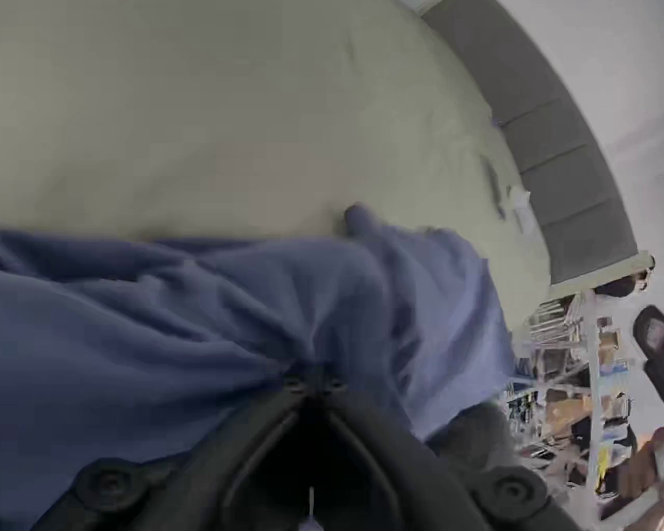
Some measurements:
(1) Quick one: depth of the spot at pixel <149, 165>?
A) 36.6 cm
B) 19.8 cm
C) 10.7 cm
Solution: C
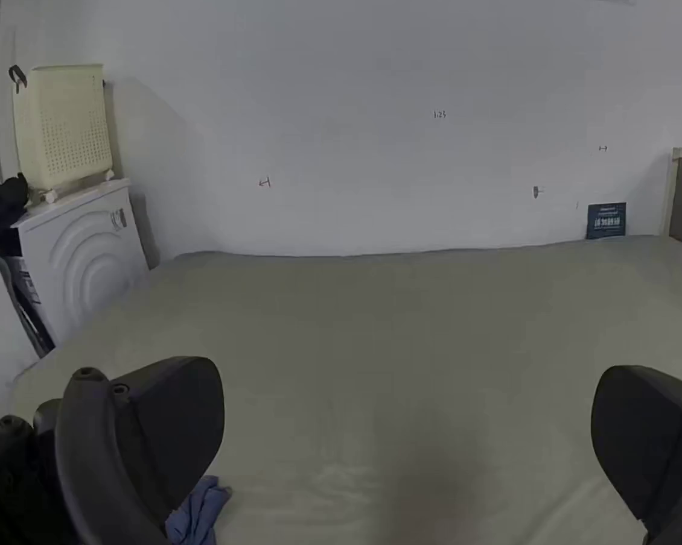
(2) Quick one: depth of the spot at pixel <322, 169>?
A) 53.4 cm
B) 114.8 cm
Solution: B
